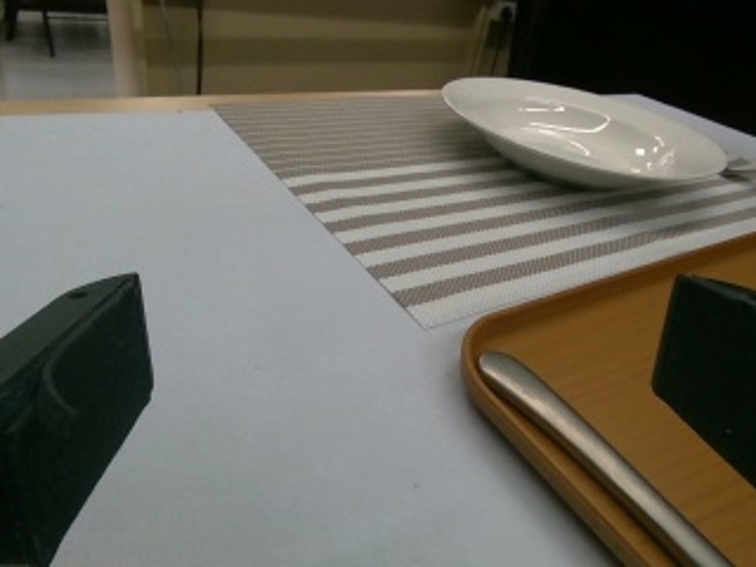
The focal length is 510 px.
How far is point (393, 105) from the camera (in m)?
0.487
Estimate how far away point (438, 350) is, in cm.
21.0
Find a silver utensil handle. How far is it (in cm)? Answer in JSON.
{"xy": [525, 393], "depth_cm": 18.3}
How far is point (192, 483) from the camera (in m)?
0.149
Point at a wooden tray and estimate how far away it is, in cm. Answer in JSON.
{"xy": [582, 336], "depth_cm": 22.5}
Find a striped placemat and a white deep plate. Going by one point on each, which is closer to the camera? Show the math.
Striped placemat: pixel (473, 237), depth ~ 29.3 cm
White deep plate: pixel (589, 140), depth ~ 44.9 cm
Depths: 29.3 < 44.9
Closer: striped placemat
